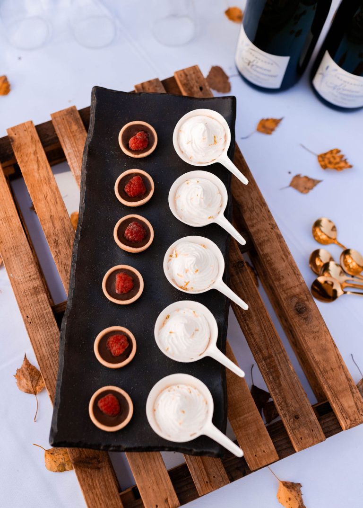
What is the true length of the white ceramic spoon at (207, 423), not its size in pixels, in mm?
Roughly 115 mm at its longest.
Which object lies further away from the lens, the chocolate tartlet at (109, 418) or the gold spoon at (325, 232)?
the gold spoon
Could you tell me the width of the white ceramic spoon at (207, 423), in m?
Just about 0.066 m.
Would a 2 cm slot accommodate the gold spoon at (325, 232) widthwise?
no
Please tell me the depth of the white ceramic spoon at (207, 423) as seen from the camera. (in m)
I'd say 0.734 m.
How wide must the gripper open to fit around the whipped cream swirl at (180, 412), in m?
It measures about 0.057 m.
